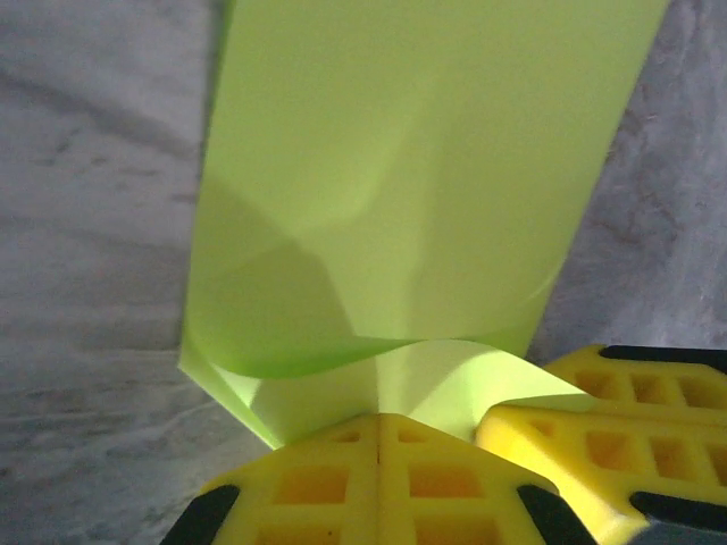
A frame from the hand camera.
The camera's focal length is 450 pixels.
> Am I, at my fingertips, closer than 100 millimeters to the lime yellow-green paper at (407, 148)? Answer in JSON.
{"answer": true}
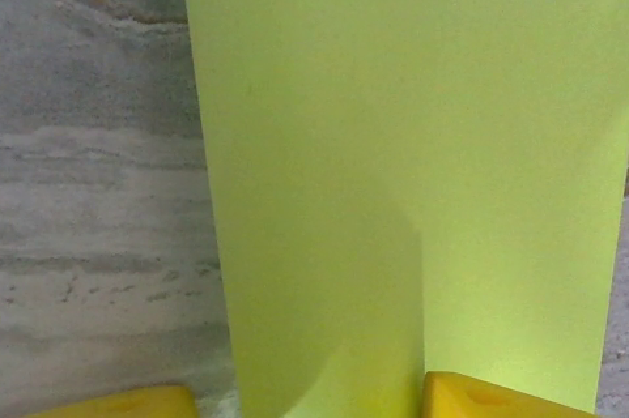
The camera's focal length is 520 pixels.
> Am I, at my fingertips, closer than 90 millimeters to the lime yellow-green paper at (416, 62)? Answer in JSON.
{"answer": true}
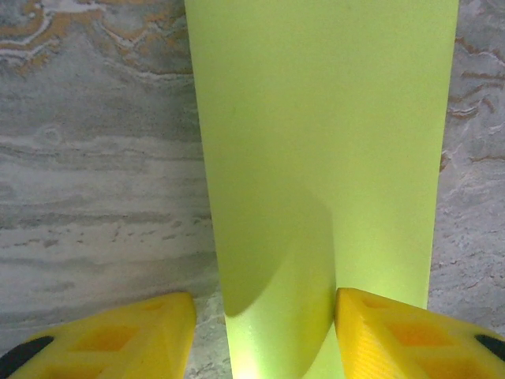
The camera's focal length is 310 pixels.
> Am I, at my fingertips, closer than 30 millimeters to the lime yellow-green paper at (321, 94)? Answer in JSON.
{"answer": false}
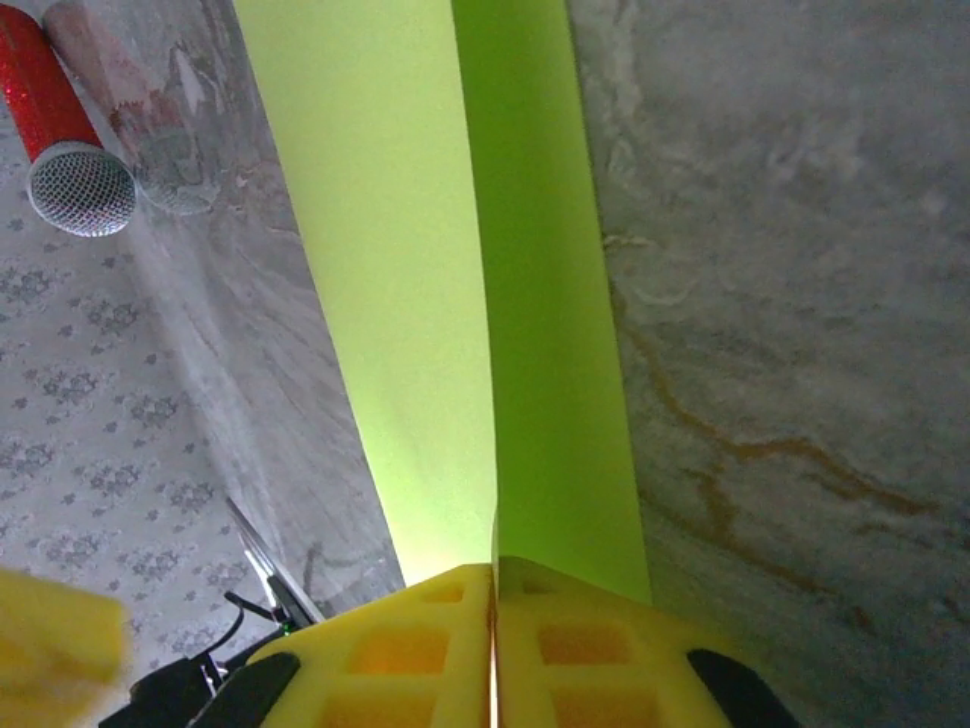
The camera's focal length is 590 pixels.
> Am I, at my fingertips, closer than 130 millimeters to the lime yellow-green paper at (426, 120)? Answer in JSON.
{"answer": true}
